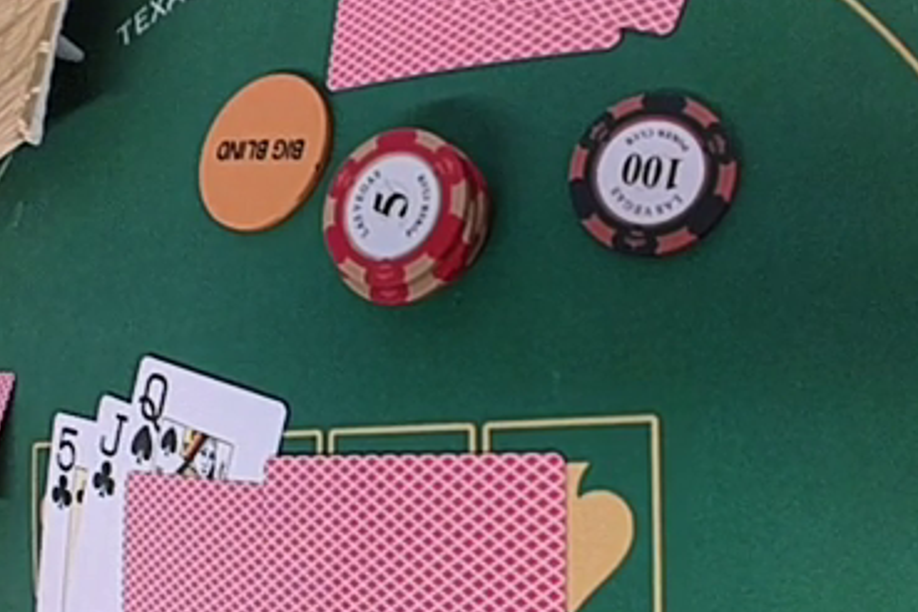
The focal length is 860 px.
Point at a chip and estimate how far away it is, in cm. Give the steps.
Pixel: (653, 177)
Edge pixels: (593, 235), (715, 114)
Size in pixels = sqrt((715 - 593)^2 + (235 - 114)^2) = 172 px
Real size ≈ 4.1 cm
Depth = focal length * real size / size in pixels = 860 * 4.1 / 172 = 20.5 cm
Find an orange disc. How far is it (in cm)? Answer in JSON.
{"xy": [264, 153], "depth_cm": 23.5}
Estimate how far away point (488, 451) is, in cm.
20.6
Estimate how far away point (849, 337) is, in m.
0.178
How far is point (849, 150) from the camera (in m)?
0.180
